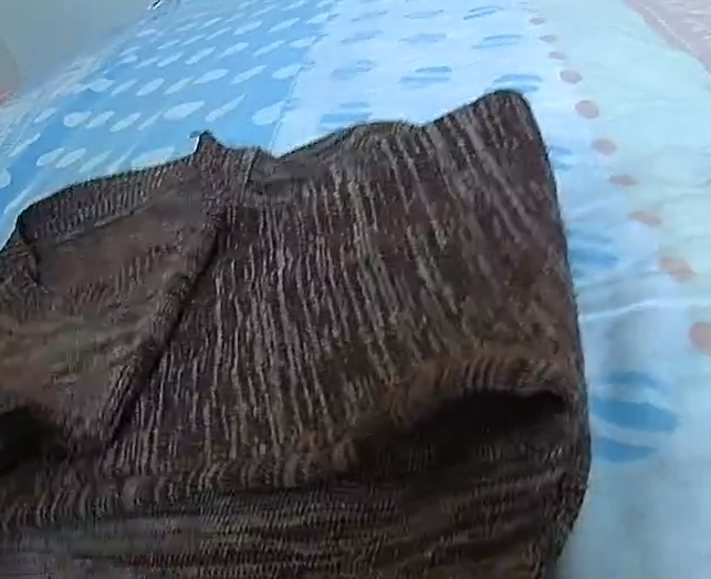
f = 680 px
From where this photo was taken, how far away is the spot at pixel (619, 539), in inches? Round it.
5 inches

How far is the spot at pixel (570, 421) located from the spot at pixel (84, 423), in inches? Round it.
6 inches

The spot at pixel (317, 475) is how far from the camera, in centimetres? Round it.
17 centimetres

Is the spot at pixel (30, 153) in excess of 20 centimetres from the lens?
yes

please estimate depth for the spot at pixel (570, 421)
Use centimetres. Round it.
14 centimetres

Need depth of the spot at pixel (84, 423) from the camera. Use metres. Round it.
0.22 metres

